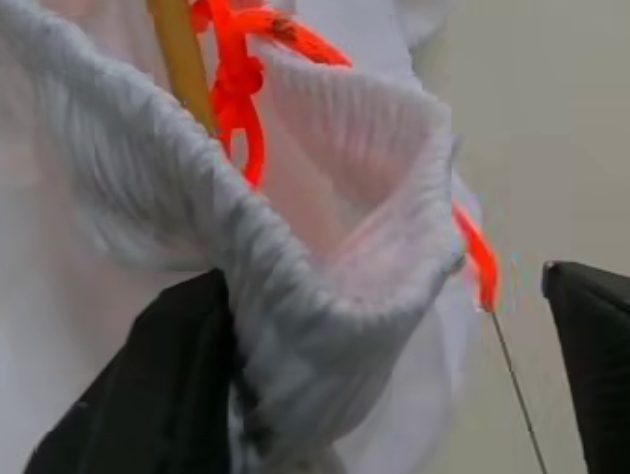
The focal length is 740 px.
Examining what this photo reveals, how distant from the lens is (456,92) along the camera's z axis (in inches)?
13.89

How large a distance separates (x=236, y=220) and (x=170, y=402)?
0.78 inches

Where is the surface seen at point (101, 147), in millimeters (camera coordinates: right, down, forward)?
(-26, -11, 88)

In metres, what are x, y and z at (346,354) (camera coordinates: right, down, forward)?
(0.003, 0.012, 0.074)

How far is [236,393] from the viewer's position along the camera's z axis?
0.079 metres

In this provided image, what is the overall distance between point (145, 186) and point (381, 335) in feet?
0.112

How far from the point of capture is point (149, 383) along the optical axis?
67 mm

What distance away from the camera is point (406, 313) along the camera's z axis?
75 millimetres

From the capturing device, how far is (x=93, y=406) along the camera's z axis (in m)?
0.068

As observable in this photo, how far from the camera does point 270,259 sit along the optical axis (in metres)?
0.074

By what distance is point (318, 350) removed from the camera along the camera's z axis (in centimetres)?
7.4

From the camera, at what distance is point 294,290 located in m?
0.073

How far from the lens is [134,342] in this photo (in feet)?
0.235

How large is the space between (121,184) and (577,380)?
0.060 m

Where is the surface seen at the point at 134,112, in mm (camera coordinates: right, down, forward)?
(-20, -14, 81)
